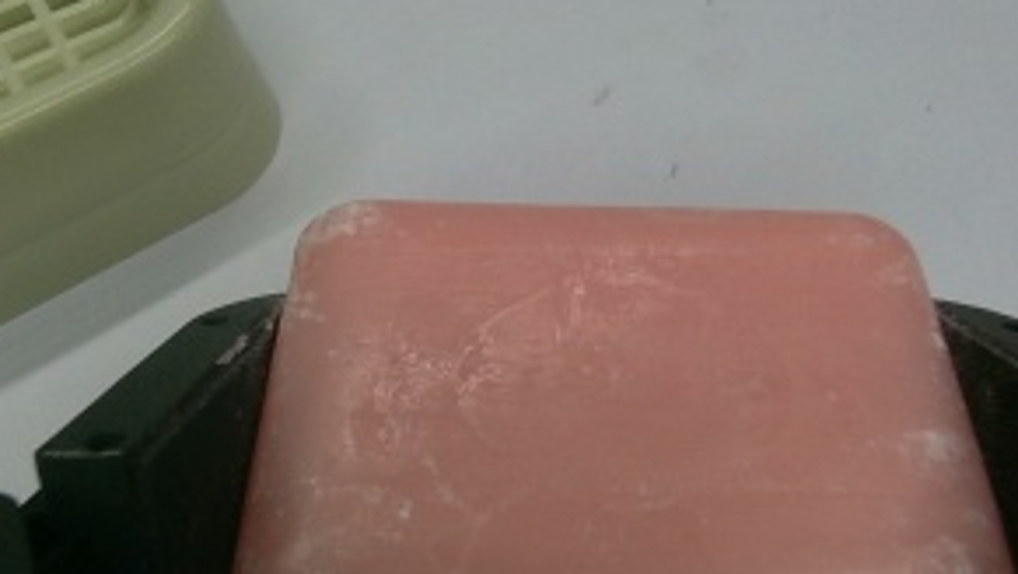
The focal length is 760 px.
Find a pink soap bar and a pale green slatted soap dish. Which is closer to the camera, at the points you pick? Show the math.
Pink soap bar: at (620, 463), depth ~ 7.2 cm
Pale green slatted soap dish: at (33, 110), depth ~ 10.7 cm
Compare the depths: 7.2 < 10.7
Closer to the camera: pink soap bar
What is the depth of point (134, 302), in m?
0.128
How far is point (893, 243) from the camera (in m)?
0.087
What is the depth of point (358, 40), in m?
0.157
